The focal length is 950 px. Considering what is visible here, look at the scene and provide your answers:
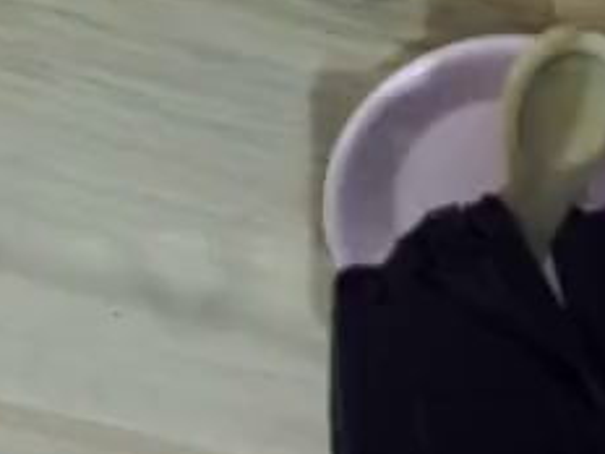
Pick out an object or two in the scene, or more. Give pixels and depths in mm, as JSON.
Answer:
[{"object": "pink plate", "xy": [410, 155], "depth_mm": 211}, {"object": "spoon", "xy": [559, 108], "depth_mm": 205}]

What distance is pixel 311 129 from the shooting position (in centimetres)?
21.7

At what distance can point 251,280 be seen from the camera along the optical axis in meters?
0.236

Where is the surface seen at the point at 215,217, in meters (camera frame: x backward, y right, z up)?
(-0.228, -0.021, 0.002)

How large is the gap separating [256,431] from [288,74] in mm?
99

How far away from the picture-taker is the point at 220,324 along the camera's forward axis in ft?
0.794

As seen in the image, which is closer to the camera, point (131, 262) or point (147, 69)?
point (147, 69)

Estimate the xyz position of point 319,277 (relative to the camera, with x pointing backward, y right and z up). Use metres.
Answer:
(-0.235, 0.004, -0.012)

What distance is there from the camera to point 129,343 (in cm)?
24.5

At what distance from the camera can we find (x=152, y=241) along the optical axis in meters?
0.232

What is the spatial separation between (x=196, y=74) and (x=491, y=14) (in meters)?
0.067

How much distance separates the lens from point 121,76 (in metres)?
0.213

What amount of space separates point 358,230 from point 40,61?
8.1cm

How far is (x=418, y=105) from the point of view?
0.204 m

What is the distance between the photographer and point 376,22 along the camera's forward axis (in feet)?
0.675

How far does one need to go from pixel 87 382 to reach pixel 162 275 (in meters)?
0.038

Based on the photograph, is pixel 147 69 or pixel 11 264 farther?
pixel 11 264
